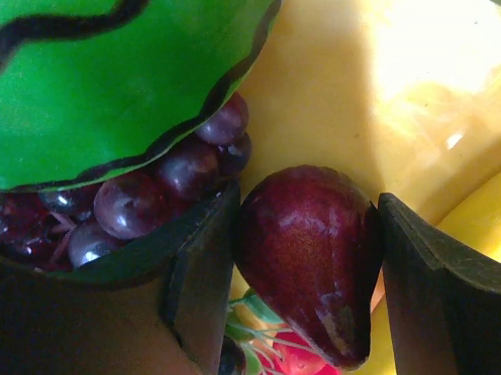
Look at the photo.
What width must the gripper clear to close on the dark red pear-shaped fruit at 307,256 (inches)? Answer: 1.8 in or so.
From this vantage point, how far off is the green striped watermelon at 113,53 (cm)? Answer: It's about 7.5 cm away.
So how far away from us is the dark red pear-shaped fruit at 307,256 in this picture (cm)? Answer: It's about 11.5 cm away.
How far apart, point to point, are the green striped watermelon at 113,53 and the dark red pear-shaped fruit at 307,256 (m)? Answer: Estimated: 0.073 m.
